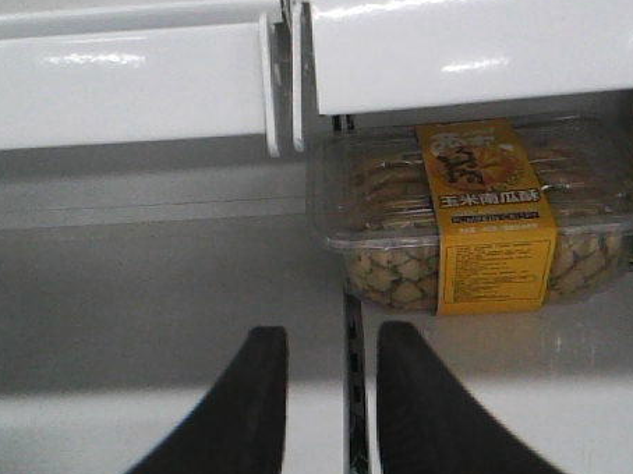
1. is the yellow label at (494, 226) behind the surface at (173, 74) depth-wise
Yes.
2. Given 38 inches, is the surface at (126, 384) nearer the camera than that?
Yes.
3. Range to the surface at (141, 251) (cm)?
60.5 centimeters.
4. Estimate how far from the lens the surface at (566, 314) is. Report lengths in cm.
49.2 centimeters.
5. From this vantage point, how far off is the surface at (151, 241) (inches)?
24.2 inches.
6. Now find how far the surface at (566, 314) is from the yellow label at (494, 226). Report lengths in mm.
107 millimeters.
